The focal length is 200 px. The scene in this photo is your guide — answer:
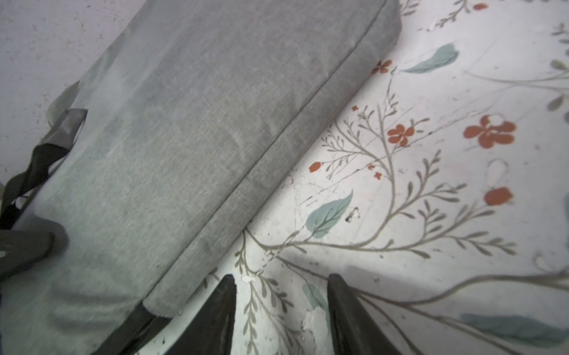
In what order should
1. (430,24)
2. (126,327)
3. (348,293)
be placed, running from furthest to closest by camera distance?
(430,24) > (126,327) > (348,293)

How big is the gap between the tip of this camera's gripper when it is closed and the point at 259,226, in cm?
4.3

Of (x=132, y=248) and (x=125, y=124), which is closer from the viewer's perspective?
(x=132, y=248)

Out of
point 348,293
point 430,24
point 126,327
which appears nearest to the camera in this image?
point 348,293

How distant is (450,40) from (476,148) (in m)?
0.066

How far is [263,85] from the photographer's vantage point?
11.2 cm

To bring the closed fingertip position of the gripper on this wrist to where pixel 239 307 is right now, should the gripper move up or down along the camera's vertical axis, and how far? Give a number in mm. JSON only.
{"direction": "down", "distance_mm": 22}

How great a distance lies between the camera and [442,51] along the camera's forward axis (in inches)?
4.58

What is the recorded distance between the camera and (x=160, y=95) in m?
0.133

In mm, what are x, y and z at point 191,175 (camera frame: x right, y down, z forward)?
(-50, 0, 110)

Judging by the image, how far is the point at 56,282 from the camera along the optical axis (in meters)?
0.112

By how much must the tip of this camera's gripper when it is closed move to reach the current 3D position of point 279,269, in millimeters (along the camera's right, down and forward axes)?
(-2, 0, 19)

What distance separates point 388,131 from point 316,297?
93 mm

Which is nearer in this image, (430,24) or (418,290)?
(418,290)

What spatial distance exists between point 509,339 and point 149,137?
0.608 feet

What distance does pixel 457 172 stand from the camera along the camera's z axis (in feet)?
0.305

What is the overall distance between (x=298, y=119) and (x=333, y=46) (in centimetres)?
4.1

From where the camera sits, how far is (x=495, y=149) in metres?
0.090

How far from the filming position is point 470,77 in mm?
105

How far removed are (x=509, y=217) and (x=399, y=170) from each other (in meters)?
0.043

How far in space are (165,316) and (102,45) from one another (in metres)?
0.581

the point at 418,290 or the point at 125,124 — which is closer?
the point at 418,290

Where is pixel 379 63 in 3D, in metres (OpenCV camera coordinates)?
(0.065, -0.070, 0.133)

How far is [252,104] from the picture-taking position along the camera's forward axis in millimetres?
110

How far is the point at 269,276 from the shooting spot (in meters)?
0.116

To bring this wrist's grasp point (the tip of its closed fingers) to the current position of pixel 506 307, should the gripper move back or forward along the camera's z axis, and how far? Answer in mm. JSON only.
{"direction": "back", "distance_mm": 23}

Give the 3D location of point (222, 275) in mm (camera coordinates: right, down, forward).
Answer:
(-39, 61, 129)
